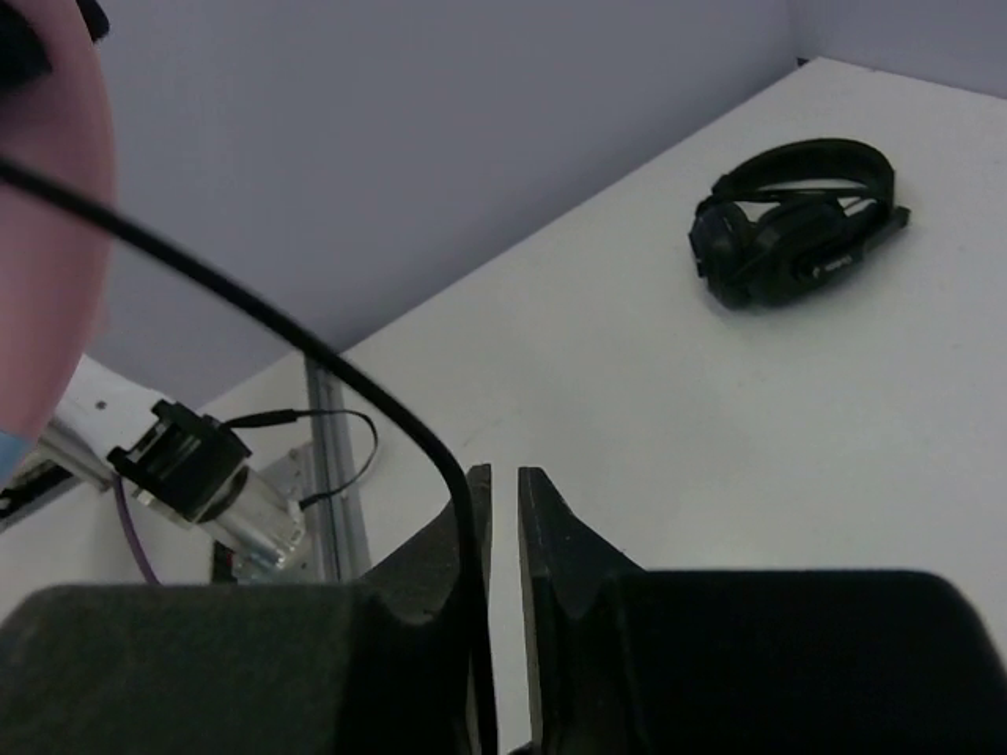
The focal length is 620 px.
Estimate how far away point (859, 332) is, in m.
0.458
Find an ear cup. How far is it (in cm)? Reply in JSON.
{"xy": [721, 228], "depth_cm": 49.9}
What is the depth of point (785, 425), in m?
0.434
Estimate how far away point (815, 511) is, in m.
0.384
